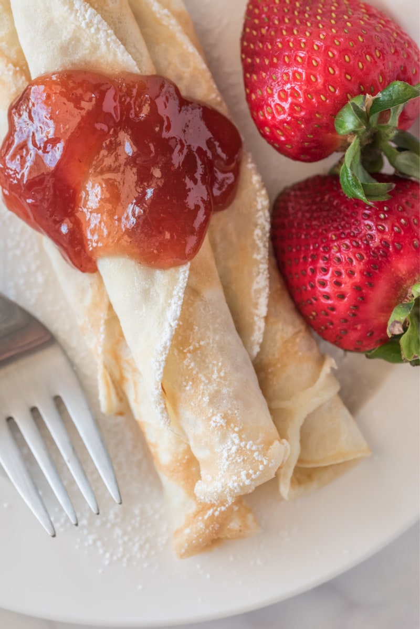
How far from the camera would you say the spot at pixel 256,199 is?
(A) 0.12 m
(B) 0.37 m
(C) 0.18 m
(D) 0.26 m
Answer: (D) 0.26 m
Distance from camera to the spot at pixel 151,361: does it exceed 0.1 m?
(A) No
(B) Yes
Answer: (B) Yes
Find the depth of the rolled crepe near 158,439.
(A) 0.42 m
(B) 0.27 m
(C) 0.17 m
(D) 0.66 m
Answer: (B) 0.27 m
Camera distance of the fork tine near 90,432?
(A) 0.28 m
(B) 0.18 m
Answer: (A) 0.28 m
